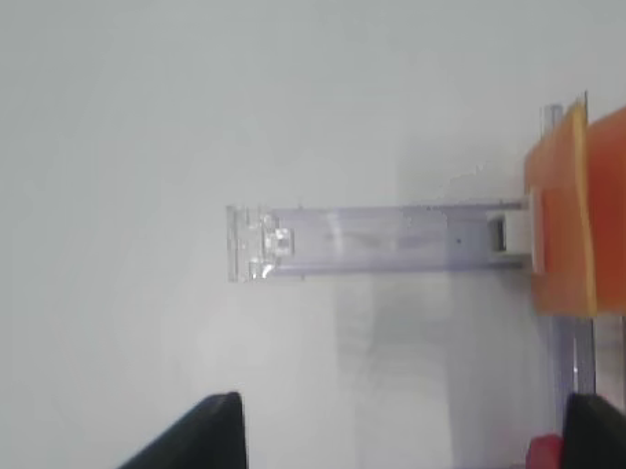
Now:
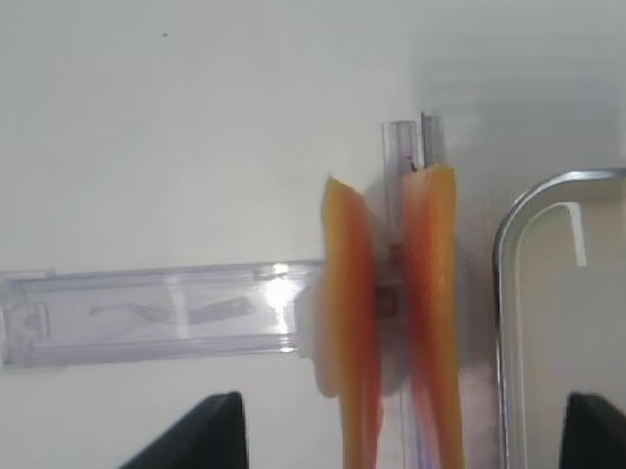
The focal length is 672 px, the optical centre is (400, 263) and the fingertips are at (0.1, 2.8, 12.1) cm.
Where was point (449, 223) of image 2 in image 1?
out of view
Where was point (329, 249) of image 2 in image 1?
[574, 150]
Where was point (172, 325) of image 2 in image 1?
[383, 250]
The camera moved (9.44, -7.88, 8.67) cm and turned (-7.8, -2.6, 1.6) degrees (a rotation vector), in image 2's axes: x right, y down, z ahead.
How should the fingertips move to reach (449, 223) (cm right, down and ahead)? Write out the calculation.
In image 1: out of view, so can't triangulate
Depth by eye ≈ 15.8 cm
Right of the camera = (x - centre x) · depth / focal length = (449 - 400) · 15.8 / 672 = 1.2 cm
Down from the camera = (y - centre y) · depth / focal length = (223 - 263) · 15.8 / 672 = -0.9 cm
Offset = (right, down, depth) - fingertips = (1.2, -0.9, 15.8) - (0.1, 2.8, 12.1) = (1.1, -3.7, 3.7) cm
Would the fingertips close on that exact spot? no
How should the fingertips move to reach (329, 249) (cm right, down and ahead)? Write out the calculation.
In image 1: (574, 150)
Lens distortion: small
Without the rotation = (574, 150) rotated by (7.8, 2.6, -1.6) degrees = (609, 45)
Parallax in x = 609 - 329 = 280 px
Pixels from centre = 609 - 400 = 209 px
Depth = (focal length · move right - pixels from centre · move ahead) / parallax = (672 · 9.44 - 209 · 8.67) / 280 = (6343.68 - 1812.03) / 280 = 4531.65 / 280 = 16.2 cm
Right of the camera = (x - centre x) · depth / focal length = (329 - 400) · 16.2 / 672 = -1.7 cm
Down from the camera = (y - centre y) · depth / focal length = (249 - 263) · 16.2 / 672 = -0.3 cm
Offset = (right, down, depth) - fingertips = (-1.7, -0.3, 16.2) - (0.1, 2.8, 12.1) = (-1.8, -3.1, 4.1) cm
Would the fingertips close on that exact spot? no
